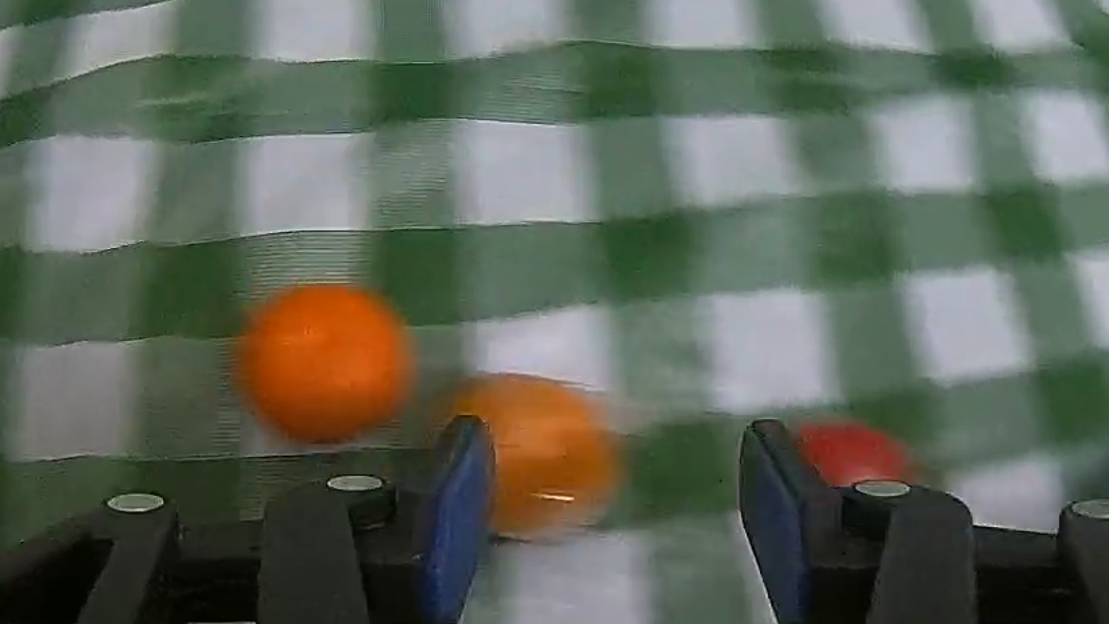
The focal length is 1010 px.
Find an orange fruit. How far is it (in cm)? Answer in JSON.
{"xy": [324, 355], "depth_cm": 22.0}
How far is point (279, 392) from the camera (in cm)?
21.7
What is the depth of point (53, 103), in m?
0.258
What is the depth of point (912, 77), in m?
0.320
